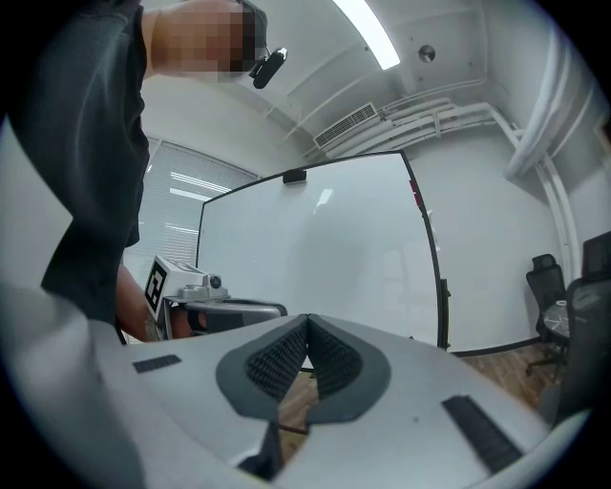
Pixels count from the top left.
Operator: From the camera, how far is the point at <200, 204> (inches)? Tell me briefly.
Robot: From the lens, the point at <200, 204> is about 43.3 inches away.
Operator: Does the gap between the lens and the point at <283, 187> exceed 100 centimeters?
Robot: no
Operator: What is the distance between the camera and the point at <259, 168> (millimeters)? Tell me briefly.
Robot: The range from the camera to the point at <259, 168> is 1589 millimeters.
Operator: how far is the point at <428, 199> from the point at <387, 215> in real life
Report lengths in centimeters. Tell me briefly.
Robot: The distance separating the point at <387, 215> and the point at <428, 199> is roughly 159.9 centimeters.
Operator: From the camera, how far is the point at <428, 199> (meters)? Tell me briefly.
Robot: The point at <428, 199> sits 1.457 meters from the camera.
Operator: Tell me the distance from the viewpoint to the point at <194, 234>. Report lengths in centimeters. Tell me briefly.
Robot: The depth of the point at <194, 234> is 104.7 centimeters.
